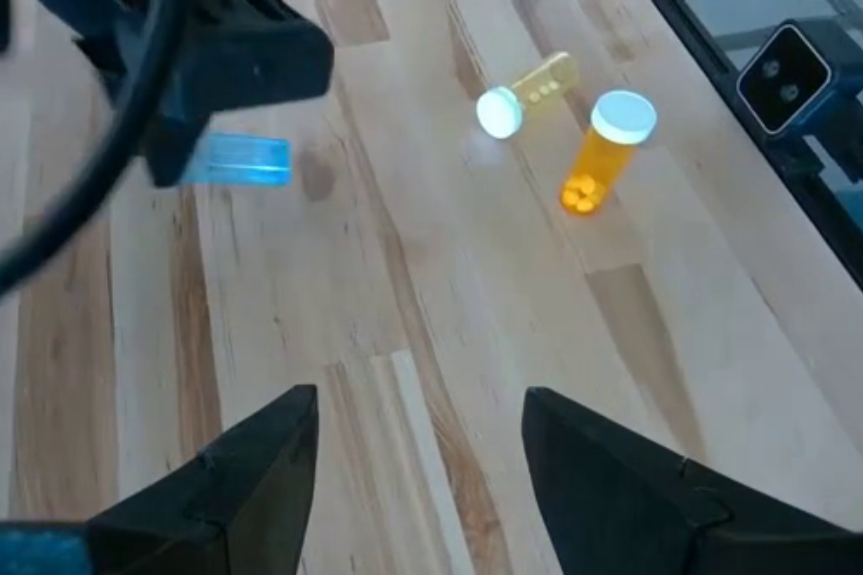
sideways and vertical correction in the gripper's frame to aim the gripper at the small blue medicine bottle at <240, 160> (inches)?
The gripper should go 3.1 in left and 1.3 in up.
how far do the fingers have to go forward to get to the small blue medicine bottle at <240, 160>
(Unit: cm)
About 18.7 cm.
